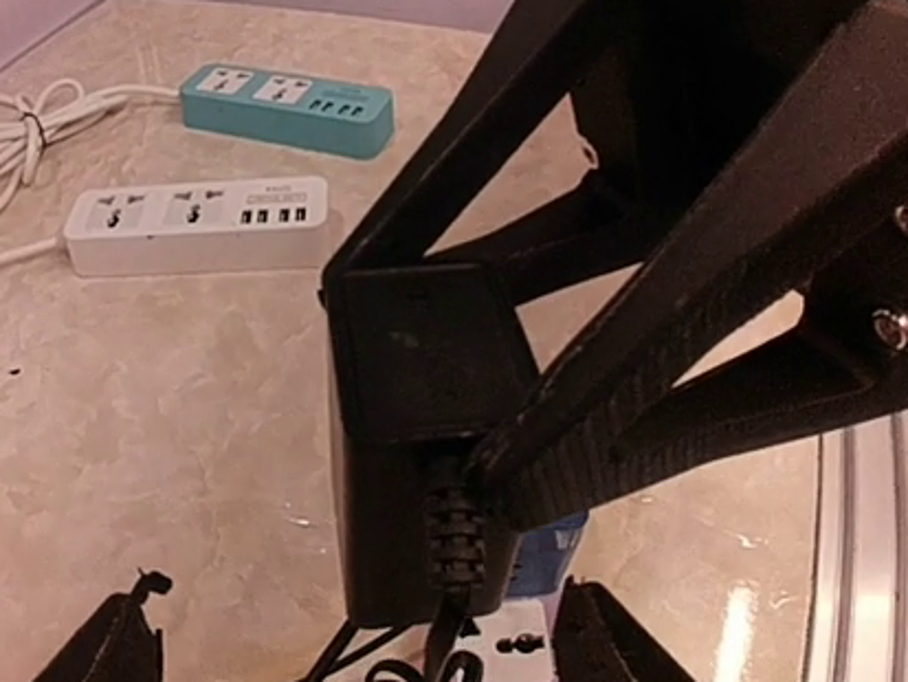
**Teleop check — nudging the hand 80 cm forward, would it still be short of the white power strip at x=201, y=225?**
No.

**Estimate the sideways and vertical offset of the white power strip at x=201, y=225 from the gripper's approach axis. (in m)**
Move the gripper 0.082 m left and 0.098 m down.

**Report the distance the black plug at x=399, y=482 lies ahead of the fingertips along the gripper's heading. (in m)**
It's 0.007 m.

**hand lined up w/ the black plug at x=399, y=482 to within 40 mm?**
Yes.

